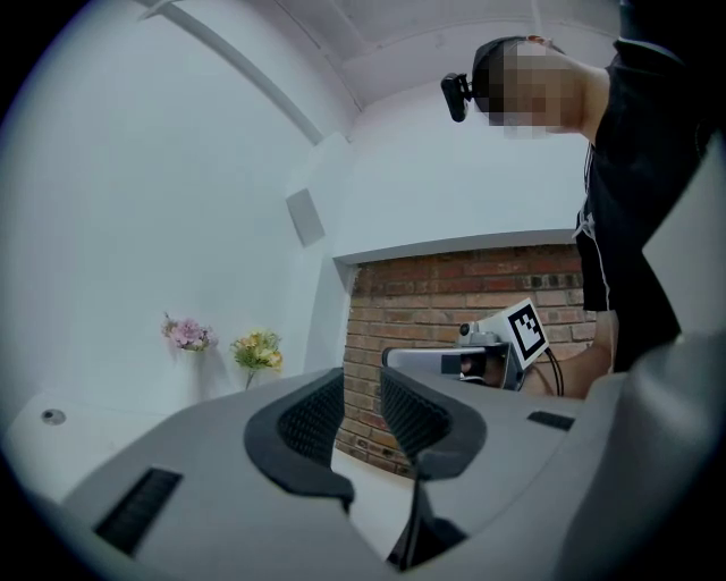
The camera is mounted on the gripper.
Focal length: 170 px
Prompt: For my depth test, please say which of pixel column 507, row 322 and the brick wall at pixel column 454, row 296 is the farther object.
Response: The brick wall at pixel column 454, row 296.

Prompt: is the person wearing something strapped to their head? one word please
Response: yes

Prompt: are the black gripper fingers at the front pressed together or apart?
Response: apart, with a gap between

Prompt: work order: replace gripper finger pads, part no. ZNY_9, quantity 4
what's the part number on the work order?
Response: ZNY_9

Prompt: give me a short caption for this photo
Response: gripper's view of a room with a brick wall

